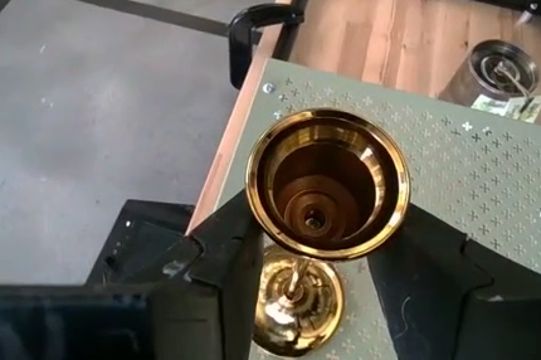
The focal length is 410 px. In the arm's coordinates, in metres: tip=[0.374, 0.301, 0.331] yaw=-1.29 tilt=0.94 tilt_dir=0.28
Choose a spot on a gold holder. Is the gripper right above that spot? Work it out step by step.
Gold holder: pixel (329, 185)
Spot straight below the gripper: (314, 211)
Error right in the image ≈ 0.004 m
Error up in the image ≈ 0.004 m
Image right, in the arm's axes = (cos(yaw), sin(yaw)) = (cos(-1.29), sin(-1.29)) = (0.277, -0.961)
Image up, in the arm's axes = (-sin(yaw), cos(yaw)) = (0.961, 0.277)
Move = error right * image right + error up * image up = 0.004 * (0.277, -0.961) + 0.004 * (0.961, 0.277) = (0.005, -0.003) m
Goal = tip + move = (0.374, 0.301) + (0.005, -0.003) = (0.379, 0.298) m
Length of the move = sqrt(0.005^2 + (-0.003)^2) = 0.006 m
Lined up (within 0.02 m)? 0.006 < 0.02, so yes
